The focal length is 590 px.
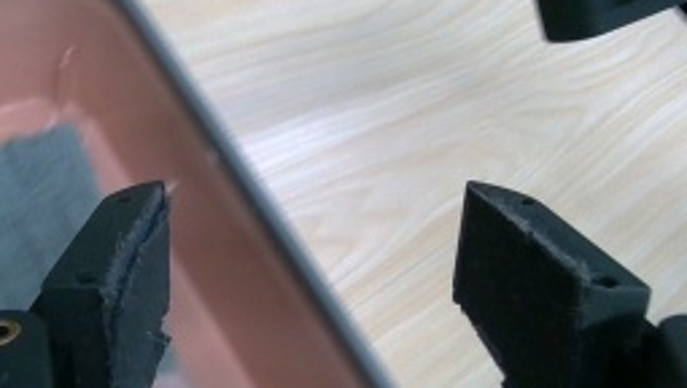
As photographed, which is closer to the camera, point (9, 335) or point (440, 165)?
point (9, 335)

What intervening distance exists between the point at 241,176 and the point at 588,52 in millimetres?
387

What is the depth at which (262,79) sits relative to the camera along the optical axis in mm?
346

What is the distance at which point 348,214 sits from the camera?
1.071ft

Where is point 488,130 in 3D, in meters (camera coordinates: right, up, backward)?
(0.095, 0.042, -0.405)

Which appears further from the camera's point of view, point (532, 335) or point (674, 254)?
point (674, 254)

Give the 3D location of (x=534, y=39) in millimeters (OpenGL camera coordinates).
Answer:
(146, 121, -477)

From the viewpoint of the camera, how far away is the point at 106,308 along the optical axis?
0.220 ft

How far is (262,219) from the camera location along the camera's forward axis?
0.204m

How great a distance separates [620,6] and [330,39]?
0.821ft

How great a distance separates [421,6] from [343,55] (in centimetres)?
9.3

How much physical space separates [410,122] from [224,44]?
0.413ft

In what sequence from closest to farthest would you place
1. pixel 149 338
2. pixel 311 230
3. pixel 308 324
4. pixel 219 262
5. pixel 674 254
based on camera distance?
pixel 149 338 → pixel 308 324 → pixel 219 262 → pixel 311 230 → pixel 674 254

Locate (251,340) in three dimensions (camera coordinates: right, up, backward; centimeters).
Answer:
(-3.9, -6.2, -24.3)

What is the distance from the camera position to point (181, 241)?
25.8 centimetres

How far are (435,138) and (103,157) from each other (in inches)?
8.06

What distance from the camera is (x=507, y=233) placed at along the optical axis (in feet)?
0.296

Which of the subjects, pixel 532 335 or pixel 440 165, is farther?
pixel 440 165

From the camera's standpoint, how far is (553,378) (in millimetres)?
80

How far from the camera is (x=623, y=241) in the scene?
40.8 cm

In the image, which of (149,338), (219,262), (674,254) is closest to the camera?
(149,338)

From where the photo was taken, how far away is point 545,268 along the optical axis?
0.268 ft

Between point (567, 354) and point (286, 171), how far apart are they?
0.254 meters
